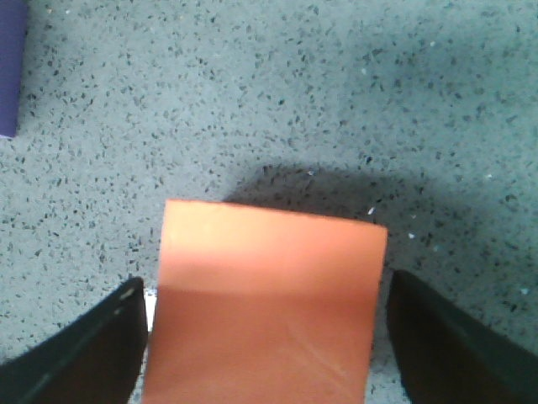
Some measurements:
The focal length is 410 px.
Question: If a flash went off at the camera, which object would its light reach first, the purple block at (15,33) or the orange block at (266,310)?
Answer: the orange block

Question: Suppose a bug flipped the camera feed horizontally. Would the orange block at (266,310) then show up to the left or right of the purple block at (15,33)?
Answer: left

